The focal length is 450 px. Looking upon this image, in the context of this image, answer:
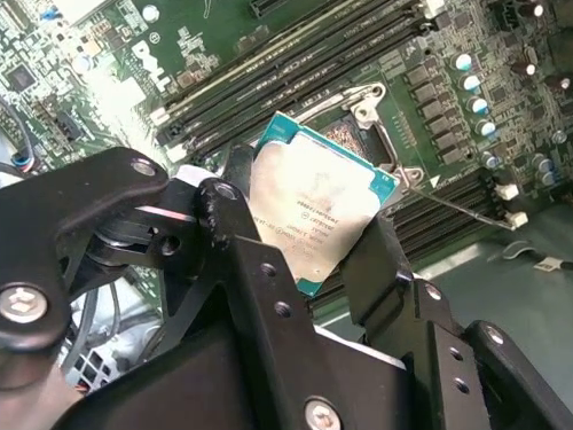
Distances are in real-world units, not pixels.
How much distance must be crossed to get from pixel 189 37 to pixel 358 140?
10.7cm

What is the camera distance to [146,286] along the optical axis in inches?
11.73

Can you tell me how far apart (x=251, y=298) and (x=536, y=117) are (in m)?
0.249

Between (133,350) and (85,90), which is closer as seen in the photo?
(85,90)

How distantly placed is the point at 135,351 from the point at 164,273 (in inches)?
10.44

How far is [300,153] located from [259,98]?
122mm

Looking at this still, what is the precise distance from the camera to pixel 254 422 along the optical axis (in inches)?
2.52

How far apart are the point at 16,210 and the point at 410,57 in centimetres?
22.1

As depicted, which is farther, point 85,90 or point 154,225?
point 85,90

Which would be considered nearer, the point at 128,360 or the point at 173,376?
the point at 173,376

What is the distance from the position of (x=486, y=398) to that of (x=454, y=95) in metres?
0.190

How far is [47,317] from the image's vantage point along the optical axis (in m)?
0.060

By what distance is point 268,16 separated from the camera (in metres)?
0.233

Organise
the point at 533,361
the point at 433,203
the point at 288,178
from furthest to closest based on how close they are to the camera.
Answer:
the point at 433,203
the point at 533,361
the point at 288,178

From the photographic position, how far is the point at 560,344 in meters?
0.213

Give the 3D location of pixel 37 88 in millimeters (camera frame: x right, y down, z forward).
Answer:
(-135, -68, 242)

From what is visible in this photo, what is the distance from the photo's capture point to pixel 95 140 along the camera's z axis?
25.6cm

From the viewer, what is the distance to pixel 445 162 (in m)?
0.265

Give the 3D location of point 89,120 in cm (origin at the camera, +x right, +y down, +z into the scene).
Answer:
(-11.0, -5.3, 25.1)

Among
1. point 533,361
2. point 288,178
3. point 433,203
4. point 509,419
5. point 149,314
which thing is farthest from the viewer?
point 149,314

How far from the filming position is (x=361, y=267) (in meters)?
0.142

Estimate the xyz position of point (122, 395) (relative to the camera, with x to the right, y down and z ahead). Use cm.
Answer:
(-2.2, 2.4, 5.9)

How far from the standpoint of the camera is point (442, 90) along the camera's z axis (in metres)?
0.253
